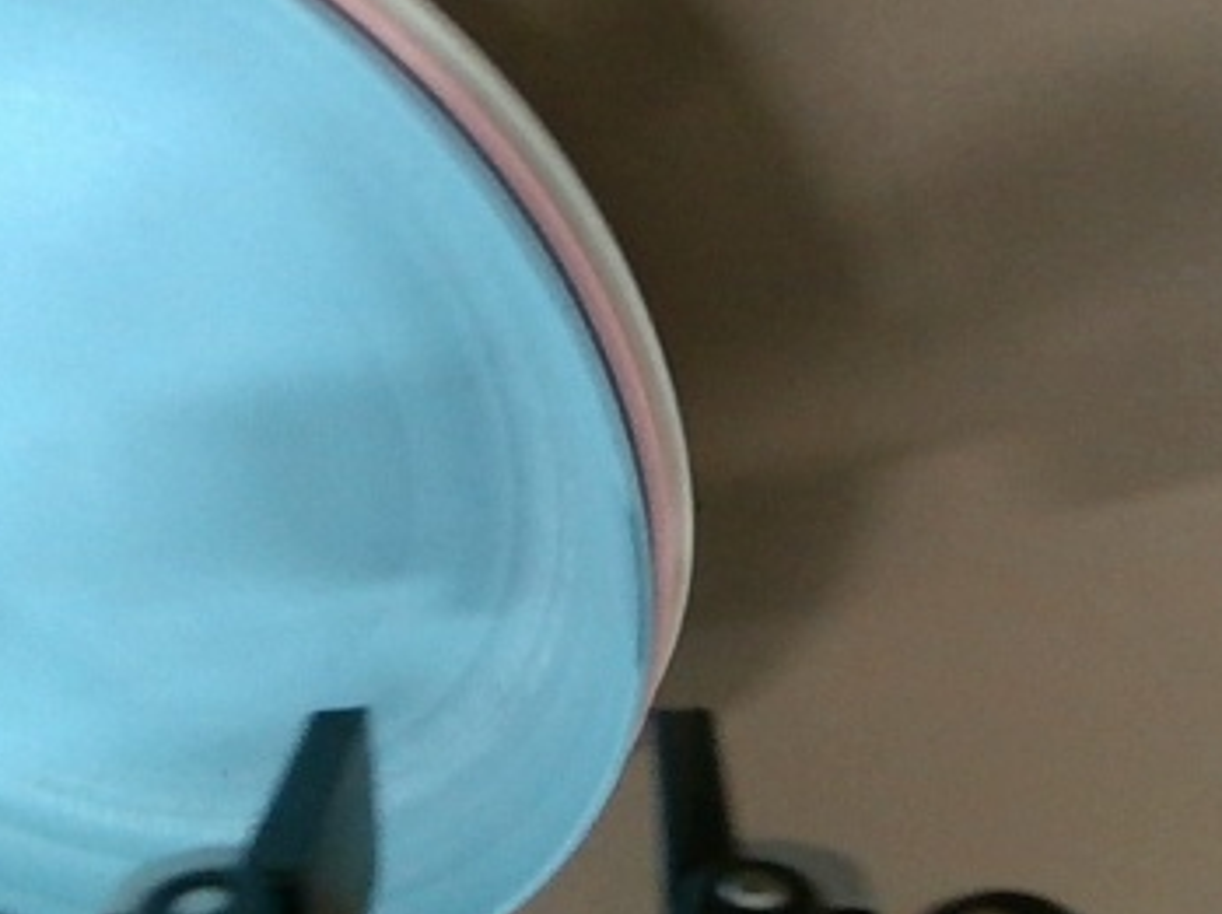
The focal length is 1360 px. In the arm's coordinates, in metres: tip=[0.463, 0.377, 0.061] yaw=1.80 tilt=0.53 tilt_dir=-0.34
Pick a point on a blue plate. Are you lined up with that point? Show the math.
Blue plate: at (26, 383)
Where the gripper would land: (581, 611)
Error right in the picture ~ -0.090 m
Error up in the picture ~ 0.016 m
Picture right, in the arm's axes = (cos(yaw), sin(yaw)) = (cos(1.80), sin(1.80)) = (-0.227, 0.974)
Picture up, in the arm's axes = (-sin(yaw), cos(yaw)) = (-0.974, -0.227)
Move = error right * picture right + error up * picture up = -0.090 * (-0.227, 0.974) + 0.016 * (-0.974, -0.227) = (0.005, -0.091) m
Target = tip + move = (0.463, 0.377) + (0.005, -0.091) = (0.468, 0.286) m
Distance to move = sqrt(0.005**2 + (-0.091)**2) = 0.091 m
Lined up (within 0.02 m)? 0.091 >= 0.02, so no
